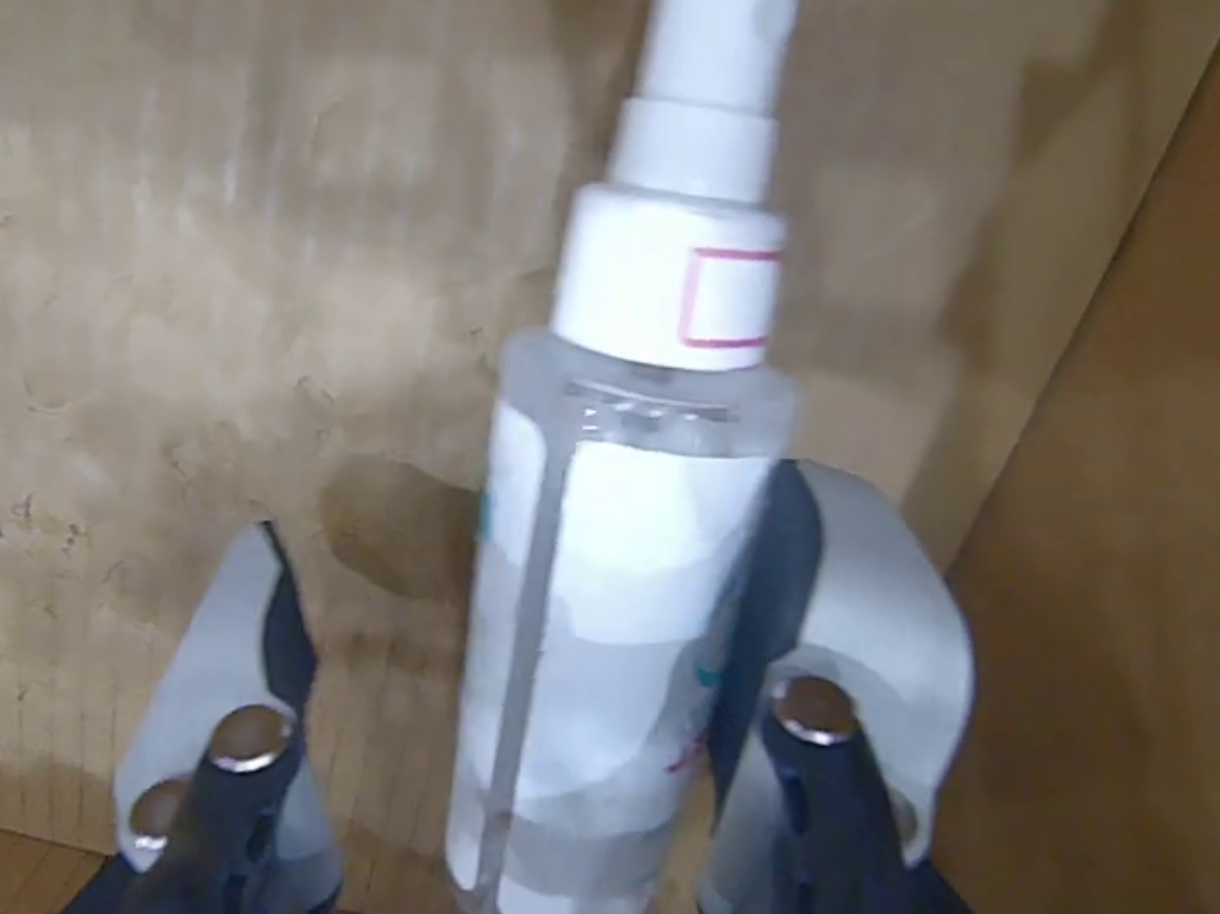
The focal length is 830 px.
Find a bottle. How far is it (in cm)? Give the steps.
Position in the image: (640, 426)
Edges: (493, 421), (773, 462)
Size in the image = sqrt((773 - 493)^2 + (462 - 421)^2) = 283 px
Physical size: about 3.3 cm
Distance = focal length * physical size / size in the image = 830 * 3.3 / 283 = 9.7 cm
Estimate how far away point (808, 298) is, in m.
0.123
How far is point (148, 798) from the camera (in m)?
0.082
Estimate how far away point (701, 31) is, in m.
0.088
